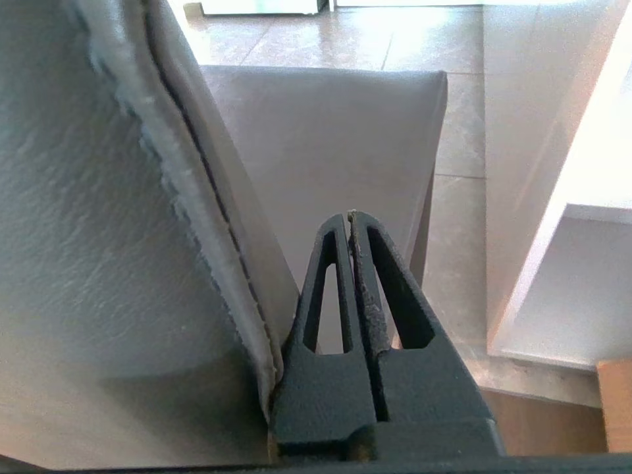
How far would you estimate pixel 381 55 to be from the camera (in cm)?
170.6

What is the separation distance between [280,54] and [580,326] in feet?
5.13

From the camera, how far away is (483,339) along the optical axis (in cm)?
83.2

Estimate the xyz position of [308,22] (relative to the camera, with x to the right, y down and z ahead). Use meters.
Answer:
(-0.034, -1.021, 2.017)

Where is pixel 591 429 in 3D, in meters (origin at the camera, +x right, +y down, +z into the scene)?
(0.462, 0.323, 0.702)

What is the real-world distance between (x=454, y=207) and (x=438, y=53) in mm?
872

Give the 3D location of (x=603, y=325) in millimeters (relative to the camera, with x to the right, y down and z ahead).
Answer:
(458, 141, 669)

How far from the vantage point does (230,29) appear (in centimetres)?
206.5

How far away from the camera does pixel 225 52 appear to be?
188.3 centimetres

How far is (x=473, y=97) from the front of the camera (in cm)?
141.8

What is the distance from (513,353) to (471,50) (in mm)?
1297

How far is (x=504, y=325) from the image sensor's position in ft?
2.46

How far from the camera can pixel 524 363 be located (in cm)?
78.6

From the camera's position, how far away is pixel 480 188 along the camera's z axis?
3.676 ft

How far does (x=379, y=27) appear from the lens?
1.88 meters

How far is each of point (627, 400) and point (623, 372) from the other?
0.129ft
